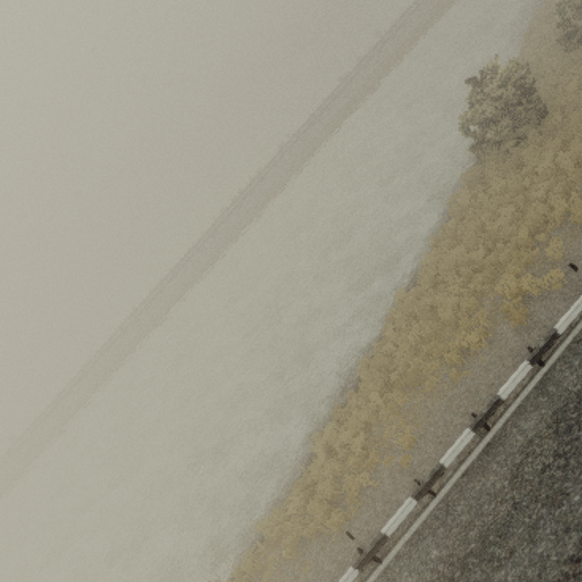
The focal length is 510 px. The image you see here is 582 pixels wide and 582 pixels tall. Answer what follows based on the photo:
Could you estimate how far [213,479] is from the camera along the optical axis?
794 inches

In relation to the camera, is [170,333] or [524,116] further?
[170,333]

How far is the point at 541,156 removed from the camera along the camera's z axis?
16.8 meters

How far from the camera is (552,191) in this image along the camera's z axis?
15293 millimetres

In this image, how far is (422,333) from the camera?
15520 millimetres

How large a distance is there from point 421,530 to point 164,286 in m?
31.9

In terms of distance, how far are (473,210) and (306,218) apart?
47.4 feet

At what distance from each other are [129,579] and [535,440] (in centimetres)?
1722

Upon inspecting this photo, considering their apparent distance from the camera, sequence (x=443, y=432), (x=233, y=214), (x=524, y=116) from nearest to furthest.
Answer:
(x=443, y=432), (x=524, y=116), (x=233, y=214)

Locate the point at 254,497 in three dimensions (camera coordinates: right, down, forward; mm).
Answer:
(-1190, 7062, 17195)

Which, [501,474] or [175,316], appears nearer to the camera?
[501,474]

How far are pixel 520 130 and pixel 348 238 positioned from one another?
9.40m

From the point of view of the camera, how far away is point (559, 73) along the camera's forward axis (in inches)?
757

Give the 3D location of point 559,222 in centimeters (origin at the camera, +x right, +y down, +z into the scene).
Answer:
(772, -198, 1378)

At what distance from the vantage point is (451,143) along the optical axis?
23.3 m

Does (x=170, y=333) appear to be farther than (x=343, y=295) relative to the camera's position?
Yes

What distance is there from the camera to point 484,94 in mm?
17517

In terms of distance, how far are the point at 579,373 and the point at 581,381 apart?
222mm

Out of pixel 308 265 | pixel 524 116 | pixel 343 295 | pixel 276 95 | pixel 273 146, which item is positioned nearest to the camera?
pixel 524 116

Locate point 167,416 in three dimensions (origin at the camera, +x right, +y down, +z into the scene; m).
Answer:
(-6.33, 6.70, 27.70)
